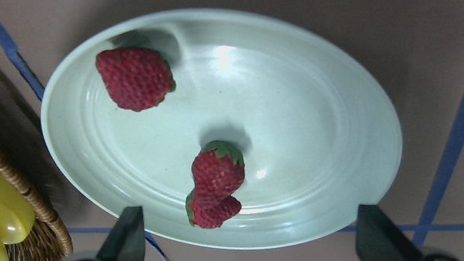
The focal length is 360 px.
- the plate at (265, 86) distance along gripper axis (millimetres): 36
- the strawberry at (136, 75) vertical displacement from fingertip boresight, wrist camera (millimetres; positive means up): 59
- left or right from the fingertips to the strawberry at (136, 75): left
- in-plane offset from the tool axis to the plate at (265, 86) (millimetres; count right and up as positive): (9, 51)
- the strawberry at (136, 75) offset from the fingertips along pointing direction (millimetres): 10
